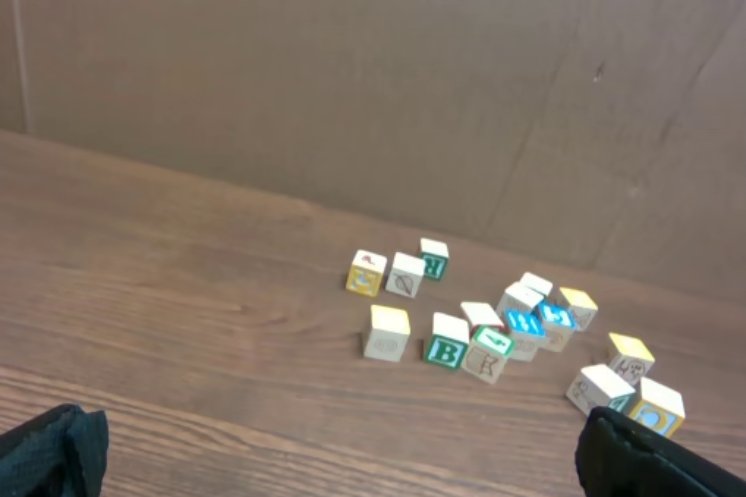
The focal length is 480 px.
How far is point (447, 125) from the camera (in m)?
0.57
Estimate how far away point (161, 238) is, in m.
0.47
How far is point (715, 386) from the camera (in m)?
0.45
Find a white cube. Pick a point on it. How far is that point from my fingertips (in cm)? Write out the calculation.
Where the fingertips would meet: at (320, 434), depth ≈ 9.5 cm
White cube: at (601, 389), depth ≈ 36.0 cm
Ahead = object depth − fingertip depth = 36.0 − 9.5 = 26.5 cm
Right of the fingertips ≈ 21.2 cm
Down from the fingertips ≈ 6.0 cm
Total distance = √(ahead² + right² + down²) = √(26.5² + 21.2² + 6.0²) = 34.5 cm
